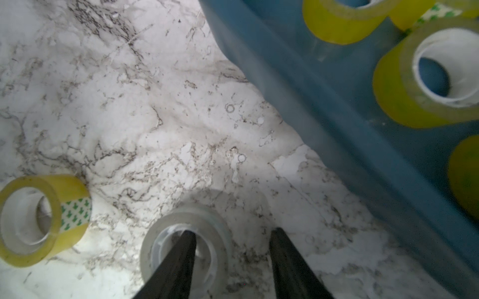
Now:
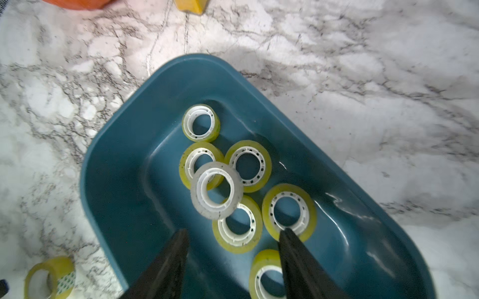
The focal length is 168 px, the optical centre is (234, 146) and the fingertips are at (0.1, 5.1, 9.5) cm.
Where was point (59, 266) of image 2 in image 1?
[62, 185]
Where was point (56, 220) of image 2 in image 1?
[47, 118]
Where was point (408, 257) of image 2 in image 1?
out of view
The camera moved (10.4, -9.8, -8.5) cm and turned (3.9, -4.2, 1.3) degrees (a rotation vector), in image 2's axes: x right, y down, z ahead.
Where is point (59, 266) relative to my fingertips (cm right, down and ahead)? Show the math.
In image 1: (62, 185)
Lens distortion: small, but non-square pixels can throw off triangulation
Depth by eye ~ 19.4 cm
Right of the camera ~ -20.2 cm
Down from the camera ~ 13.1 cm
Offset = (right, down, depth) - fingertips = (-20.2, 13.1, 19.4) - (0.1, 5.1, 9.5) = (-20.3, 8.0, 9.9) cm
Would the fingertips close on that exact spot? no
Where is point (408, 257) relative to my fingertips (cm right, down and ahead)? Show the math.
In image 1: out of view, so can't triangulate
Depth by eye ~ 9.6 cm
Right of the camera ~ 10.0 cm
Down from the camera ~ 6.0 cm
Offset = (right, down, depth) - fingertips = (10.0, 6.0, 9.6) - (0.1, 5.1, 9.5) = (9.9, 0.9, 0.1) cm
Would the fingertips close on that exact spot? no
